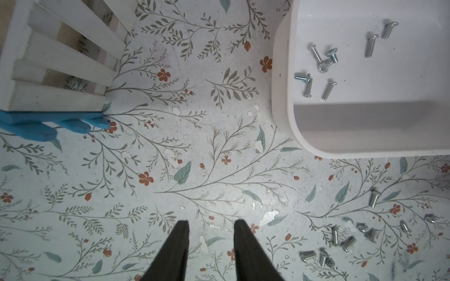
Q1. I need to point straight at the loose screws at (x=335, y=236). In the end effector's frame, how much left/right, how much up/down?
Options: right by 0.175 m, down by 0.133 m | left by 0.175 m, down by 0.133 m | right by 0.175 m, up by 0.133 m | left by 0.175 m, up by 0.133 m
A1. right by 0.175 m, down by 0.133 m

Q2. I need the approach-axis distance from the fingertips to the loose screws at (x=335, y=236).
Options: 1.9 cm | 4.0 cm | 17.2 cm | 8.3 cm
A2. 8.3 cm

